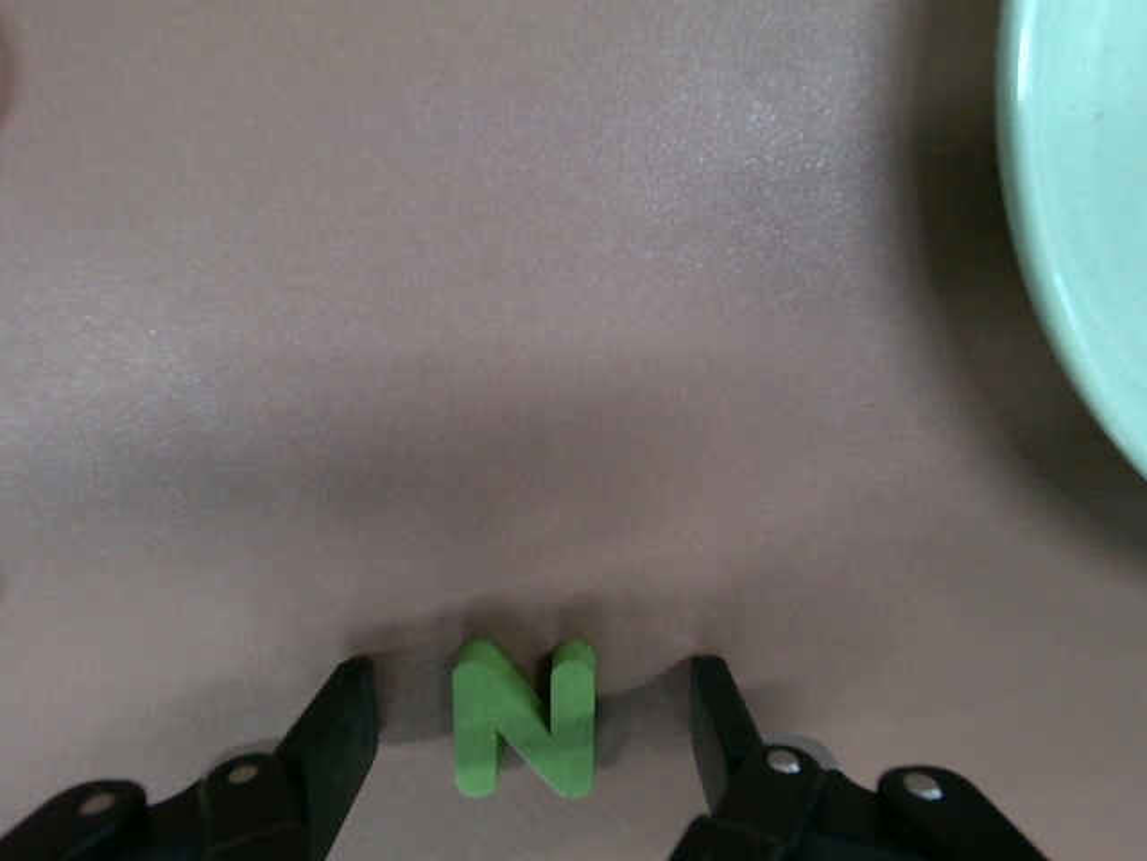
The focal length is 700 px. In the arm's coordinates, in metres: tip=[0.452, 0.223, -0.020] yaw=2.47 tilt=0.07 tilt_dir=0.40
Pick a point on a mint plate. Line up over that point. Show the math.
Mint plate: pixel (1086, 216)
Going straight down, the gripper lands at: (531, 686)
Error right in the image ≈ 0.104 m
Error up in the image ≈ 0.103 m
Image right, in the arm's axes = (cos(yaw), sin(yaw)) = (cos(2.47), sin(2.47)) = (-0.783, 0.622)
Image up, in the arm's axes = (-sin(yaw), cos(yaw)) = (-0.622, -0.783)
Move = error right × image right + error up × image up = 0.104 × (-0.783, 0.622) + 0.103 × (-0.622, -0.783) = (-0.145, -0.016) m
Goal = tip + move = (0.452, 0.223) + (-0.145, -0.016) = (0.307, 0.207) m
Length of the move = √((-0.145)² + (-0.016)²) = 0.146 m
Lined up before the move (within 0.02 m)? 0.146 ≥ 0.02, so no
